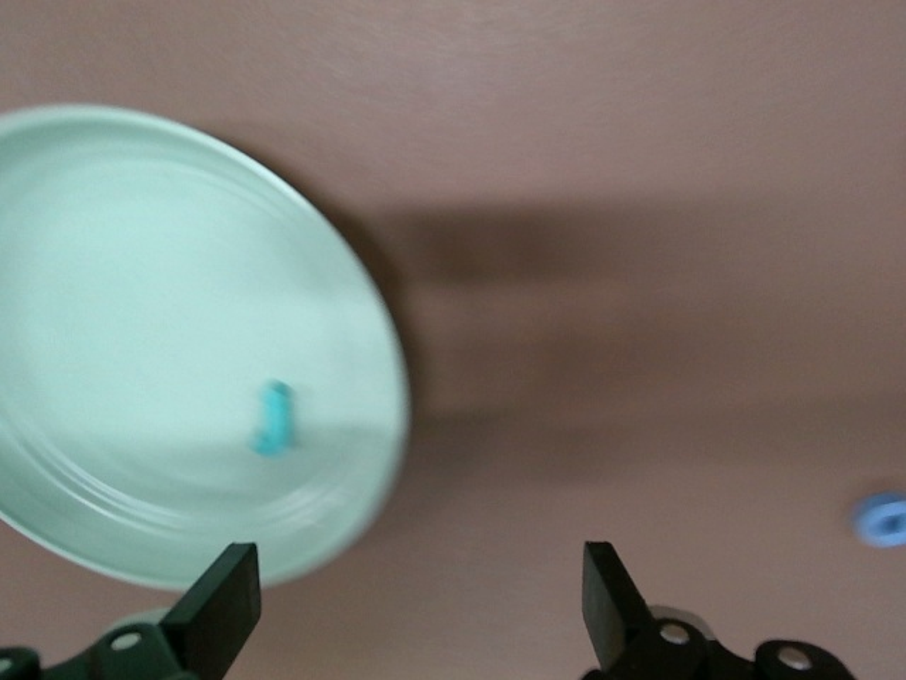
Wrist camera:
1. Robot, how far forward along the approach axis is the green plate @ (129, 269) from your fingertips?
5.6 centimeters
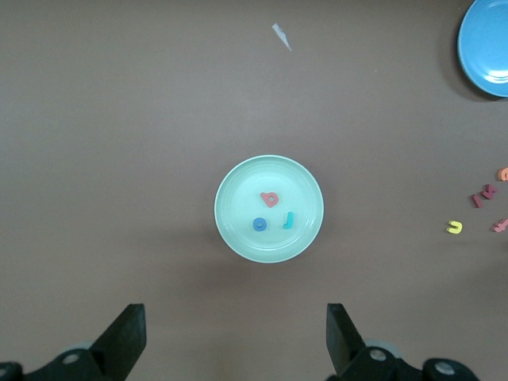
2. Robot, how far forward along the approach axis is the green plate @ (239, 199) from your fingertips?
41.0 centimeters
